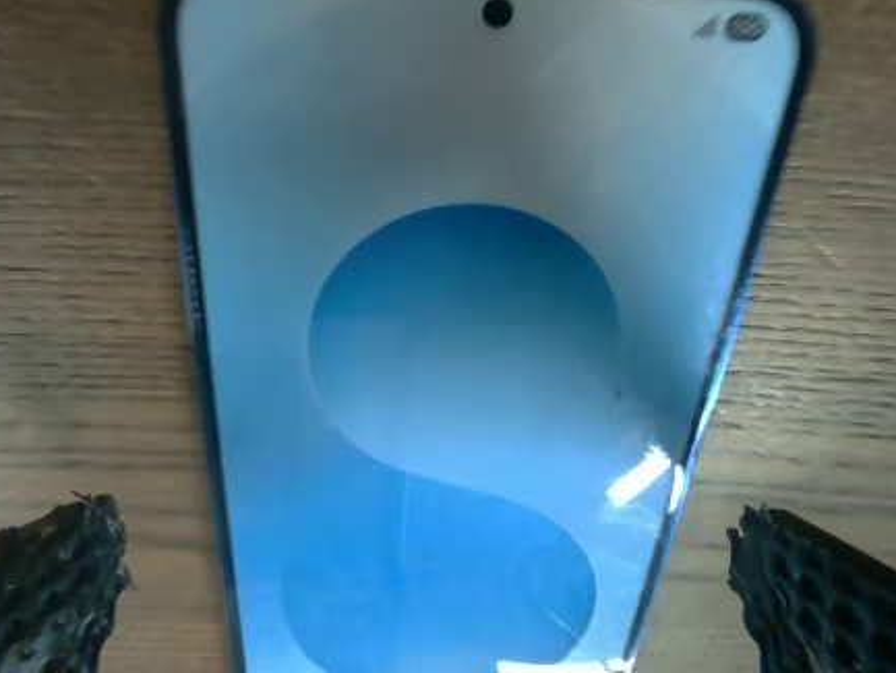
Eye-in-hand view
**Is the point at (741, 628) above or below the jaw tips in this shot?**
In the shot, the point at (741, 628) is below the jaw tips.

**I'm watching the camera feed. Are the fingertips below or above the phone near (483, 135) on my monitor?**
The fingertips appear below the phone near (483, 135) in the picture.

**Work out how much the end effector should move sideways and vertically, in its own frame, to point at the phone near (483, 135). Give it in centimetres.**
The gripper should go 1 cm to the right and 5 cm up.

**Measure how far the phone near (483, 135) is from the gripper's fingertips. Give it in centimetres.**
Around 6 cm to the phone near (483, 135).

